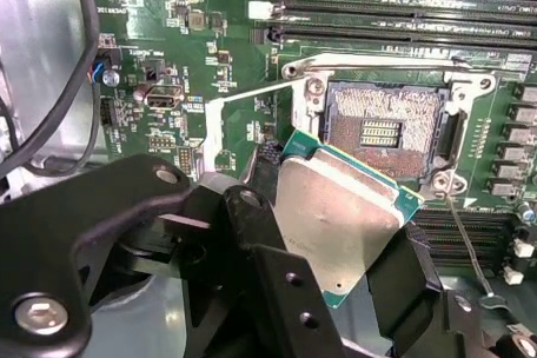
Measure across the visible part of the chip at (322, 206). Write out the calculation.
True span ≈ 4.2 cm
Edges: (278, 170), (378, 252)
Apparent span = √((378 - 278)² + (252 - 170)²) = 129 px
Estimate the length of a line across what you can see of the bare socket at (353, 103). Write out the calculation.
True span ≈ 9.2 cm
Edges: (289, 85), (465, 136)
Apparent span = √((465 - 289)² + (136 - 85)²) = 183 px
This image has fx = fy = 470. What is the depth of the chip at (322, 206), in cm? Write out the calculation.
Distance from the camera = focal length × true span / apparent span = 470 × 4.2 / 129 = 15.3 cm
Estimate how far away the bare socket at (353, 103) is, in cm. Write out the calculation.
Distance from the camera = focal length × true span / apparent span = 470 × 9.2 / 183 = 23.6 cm
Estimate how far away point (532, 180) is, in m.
0.25
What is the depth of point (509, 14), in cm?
20.7
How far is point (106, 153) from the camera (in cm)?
26.5
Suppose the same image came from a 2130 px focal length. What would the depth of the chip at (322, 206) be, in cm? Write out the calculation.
Distance from the camera = focal length × true span / apparent span = 2130 × 4.2 / 129 = 69.3 cm
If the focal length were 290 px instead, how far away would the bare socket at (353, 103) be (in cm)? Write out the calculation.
Distance from the camera = focal length × true span / apparent span = 290 × 9.2 / 183 = 14.6 cm
